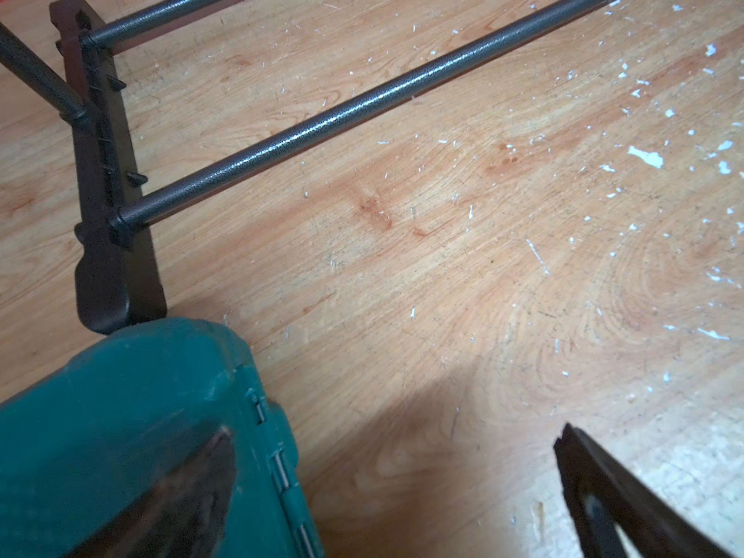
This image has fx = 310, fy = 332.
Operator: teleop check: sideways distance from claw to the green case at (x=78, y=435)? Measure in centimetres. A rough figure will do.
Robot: 10 to the left
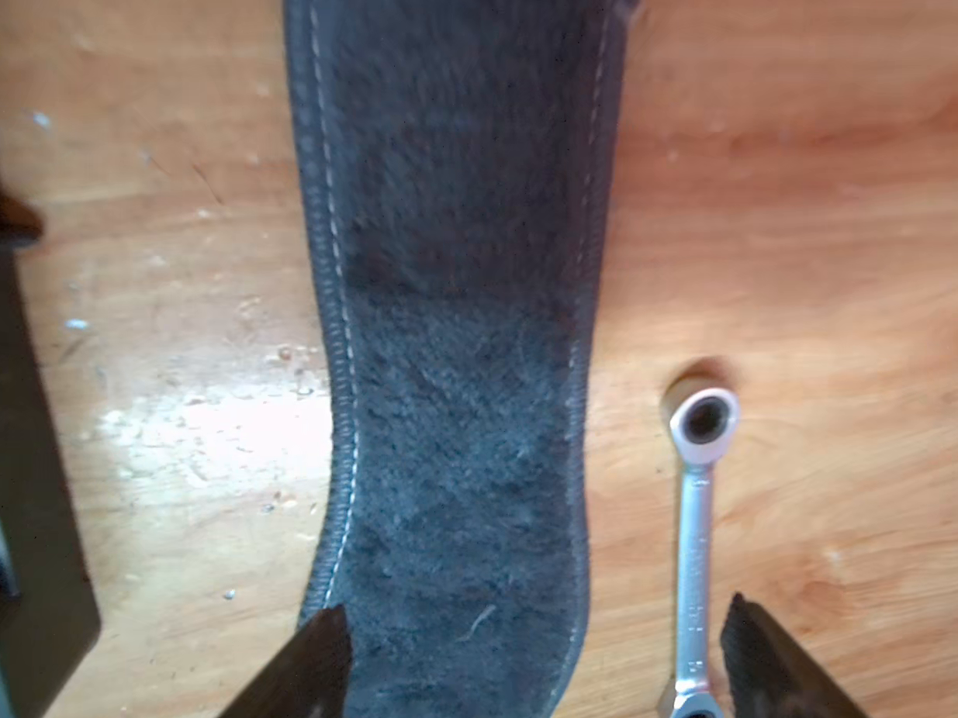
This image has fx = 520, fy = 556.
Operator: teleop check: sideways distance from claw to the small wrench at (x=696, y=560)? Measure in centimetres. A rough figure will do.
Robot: 5 to the right
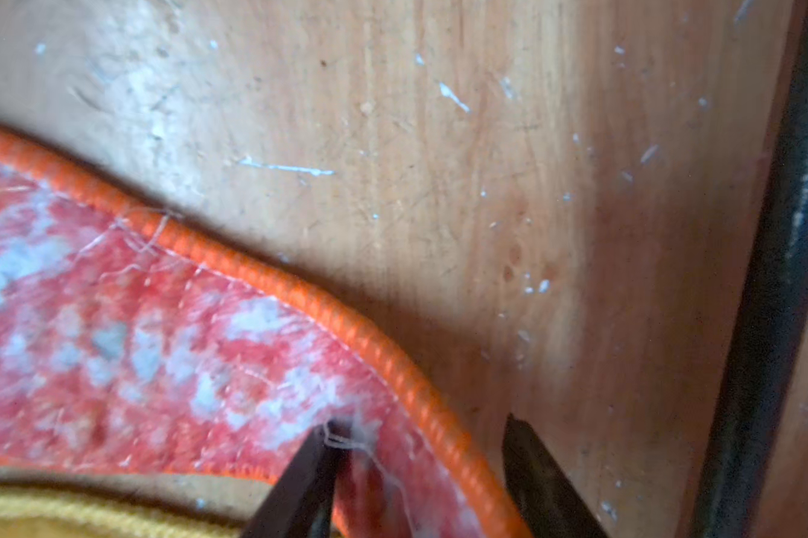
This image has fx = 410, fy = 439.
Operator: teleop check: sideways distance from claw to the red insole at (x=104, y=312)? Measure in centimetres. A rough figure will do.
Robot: 7 to the left
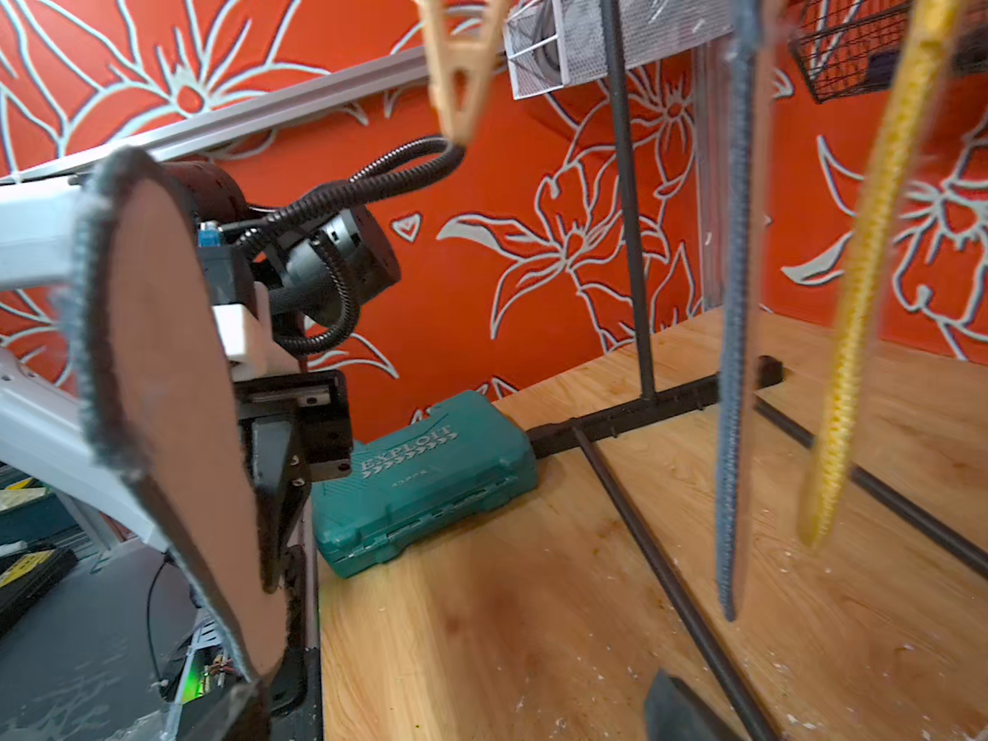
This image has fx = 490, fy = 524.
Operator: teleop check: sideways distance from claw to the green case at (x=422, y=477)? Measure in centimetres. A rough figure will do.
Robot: 4 to the left
